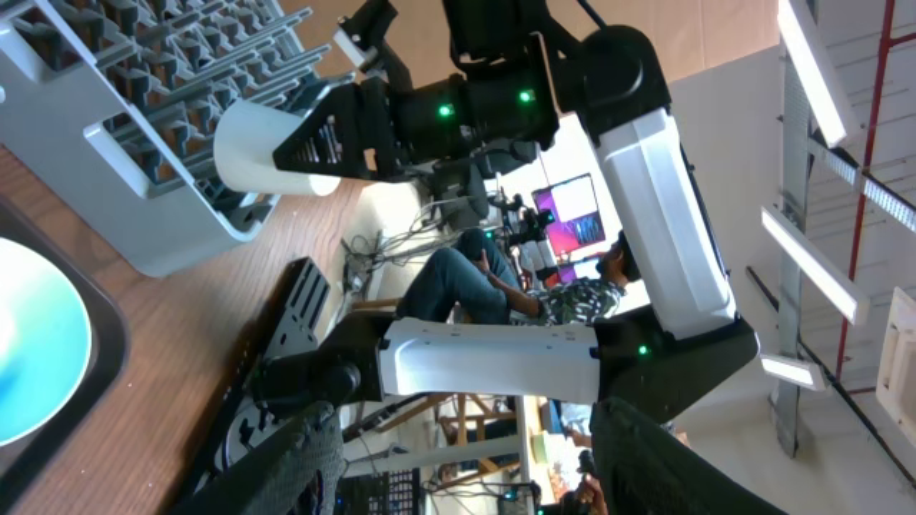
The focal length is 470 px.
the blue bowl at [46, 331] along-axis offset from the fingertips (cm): 17.4
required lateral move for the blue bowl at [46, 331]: left
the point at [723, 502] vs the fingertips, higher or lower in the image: lower
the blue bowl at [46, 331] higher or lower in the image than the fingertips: higher
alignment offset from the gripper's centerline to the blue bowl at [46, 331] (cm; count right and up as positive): -26.8, -10.1
